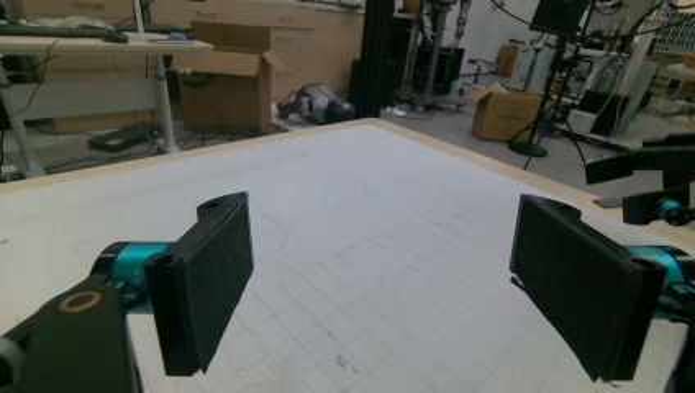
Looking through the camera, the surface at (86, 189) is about 0.4 m away.
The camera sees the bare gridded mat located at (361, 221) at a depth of 0.4 m.
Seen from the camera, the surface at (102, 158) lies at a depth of 1.9 m.
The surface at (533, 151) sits 2.6 m from the camera.
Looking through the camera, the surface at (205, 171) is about 0.4 m away.
